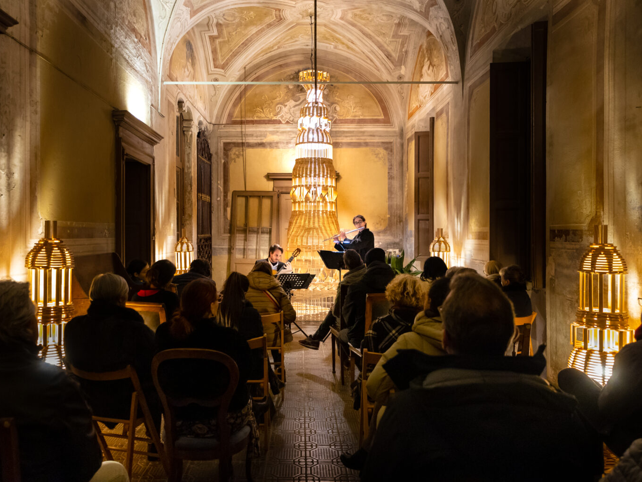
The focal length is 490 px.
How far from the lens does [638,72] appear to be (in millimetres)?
3488

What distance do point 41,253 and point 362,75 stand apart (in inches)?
388

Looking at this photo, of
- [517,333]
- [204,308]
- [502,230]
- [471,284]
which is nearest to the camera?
[471,284]

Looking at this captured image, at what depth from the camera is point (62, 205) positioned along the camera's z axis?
15.4 feet

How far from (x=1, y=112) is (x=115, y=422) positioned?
2487mm

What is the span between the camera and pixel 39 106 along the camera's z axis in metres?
4.22

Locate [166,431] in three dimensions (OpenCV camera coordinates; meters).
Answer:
(-0.76, 0.94, 2.39)

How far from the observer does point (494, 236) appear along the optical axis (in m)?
5.74

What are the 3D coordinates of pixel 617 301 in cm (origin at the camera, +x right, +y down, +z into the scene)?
(208, 42, 344)

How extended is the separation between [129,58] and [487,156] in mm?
4889

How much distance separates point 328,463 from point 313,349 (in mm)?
3082

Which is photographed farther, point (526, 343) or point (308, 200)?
point (308, 200)

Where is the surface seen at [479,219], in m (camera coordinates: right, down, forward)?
(2.18, -0.30, 6.72)

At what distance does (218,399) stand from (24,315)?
3.29 ft

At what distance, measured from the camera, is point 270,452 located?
3.26 metres

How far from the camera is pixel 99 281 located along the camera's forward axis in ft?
8.68

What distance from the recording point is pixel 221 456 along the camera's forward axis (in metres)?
2.38

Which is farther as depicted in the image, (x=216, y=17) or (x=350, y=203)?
(x=350, y=203)

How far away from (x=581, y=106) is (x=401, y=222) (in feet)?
25.9

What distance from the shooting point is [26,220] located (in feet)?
13.1

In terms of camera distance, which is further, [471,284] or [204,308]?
[204,308]

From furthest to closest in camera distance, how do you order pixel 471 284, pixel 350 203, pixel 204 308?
pixel 350 203 → pixel 204 308 → pixel 471 284

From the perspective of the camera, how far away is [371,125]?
12256 mm
